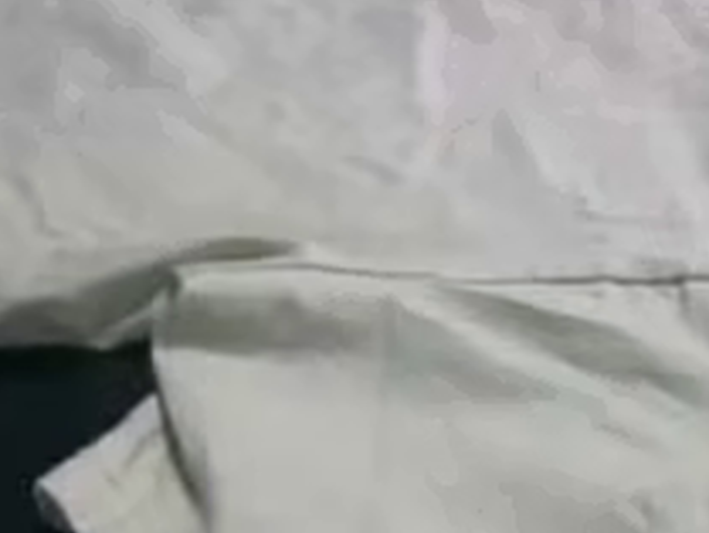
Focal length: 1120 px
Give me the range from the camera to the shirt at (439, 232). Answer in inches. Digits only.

13.2

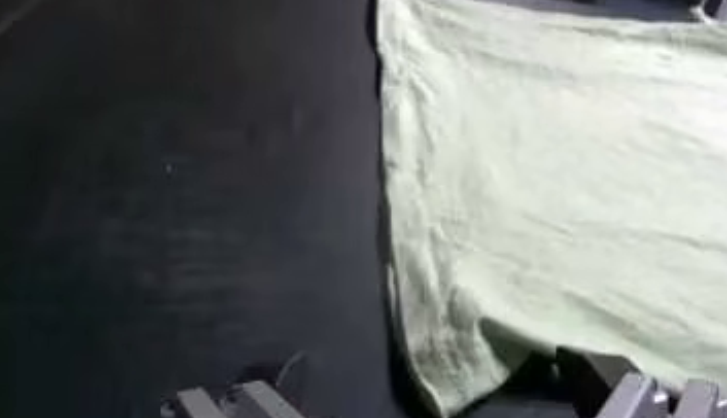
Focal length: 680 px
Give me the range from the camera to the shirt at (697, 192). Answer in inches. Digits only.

15.1

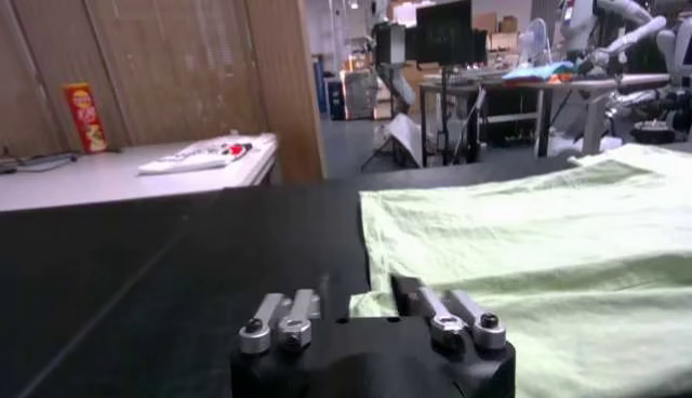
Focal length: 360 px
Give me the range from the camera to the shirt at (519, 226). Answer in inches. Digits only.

14.6

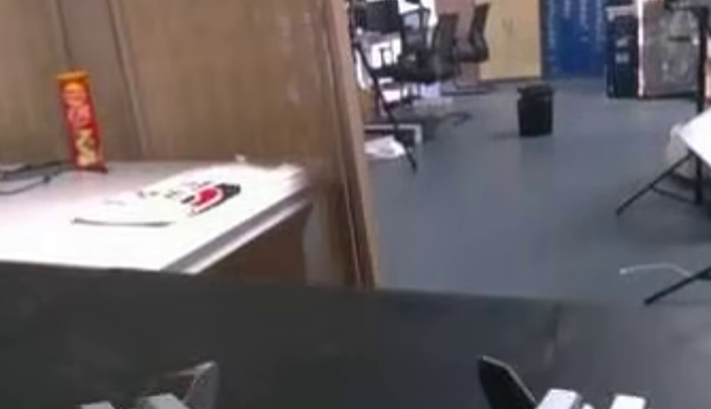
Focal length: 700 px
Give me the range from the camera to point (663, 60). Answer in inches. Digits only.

231.2

